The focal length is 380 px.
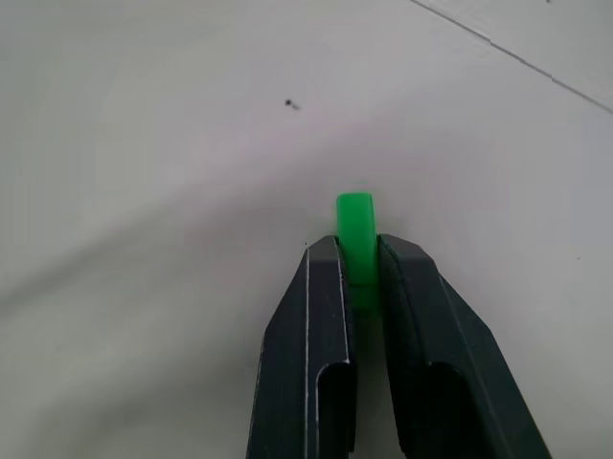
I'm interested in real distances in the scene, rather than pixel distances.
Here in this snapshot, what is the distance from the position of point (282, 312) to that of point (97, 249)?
7.0 cm

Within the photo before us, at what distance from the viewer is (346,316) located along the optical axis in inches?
2.54

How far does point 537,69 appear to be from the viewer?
147 millimetres

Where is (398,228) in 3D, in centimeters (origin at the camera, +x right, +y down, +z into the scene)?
(2.8, 0.0, 11.0)

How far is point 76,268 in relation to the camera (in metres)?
0.11

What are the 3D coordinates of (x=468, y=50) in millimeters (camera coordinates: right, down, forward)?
(67, -72, 151)

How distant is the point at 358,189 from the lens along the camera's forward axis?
115 mm

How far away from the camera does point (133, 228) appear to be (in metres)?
0.11

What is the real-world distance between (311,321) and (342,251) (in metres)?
0.03

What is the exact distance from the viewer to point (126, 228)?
0.11 metres

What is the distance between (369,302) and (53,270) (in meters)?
0.09

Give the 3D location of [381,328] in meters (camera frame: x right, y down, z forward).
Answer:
(0.019, 0.024, 0.092)

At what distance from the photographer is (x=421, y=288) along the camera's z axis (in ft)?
0.23

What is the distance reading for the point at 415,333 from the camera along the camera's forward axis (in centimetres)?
6.2

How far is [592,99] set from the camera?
0.14 m
